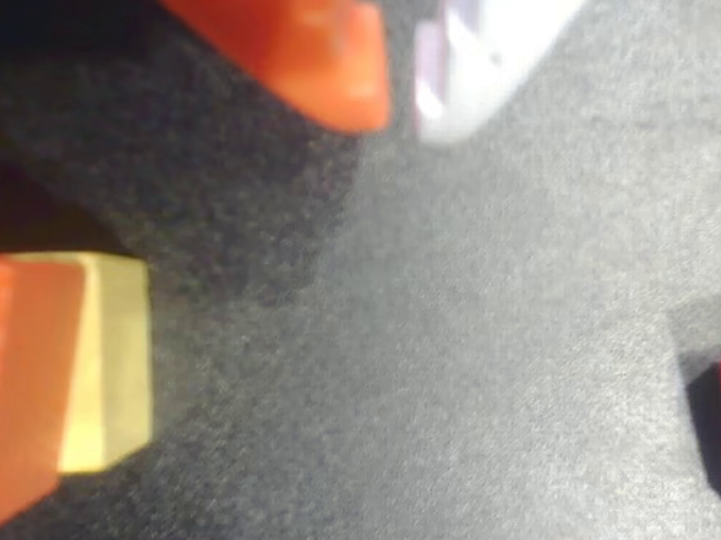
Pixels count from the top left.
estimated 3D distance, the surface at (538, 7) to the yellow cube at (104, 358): 9.4 centimetres.
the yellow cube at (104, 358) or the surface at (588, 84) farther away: The surface at (588, 84).
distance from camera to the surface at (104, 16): 16.9 centimetres.
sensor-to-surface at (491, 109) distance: 16.4 centimetres.
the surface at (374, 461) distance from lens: 16.2 centimetres.
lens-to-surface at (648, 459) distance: 16.0 centimetres.
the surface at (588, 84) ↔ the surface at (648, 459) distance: 6.6 centimetres.
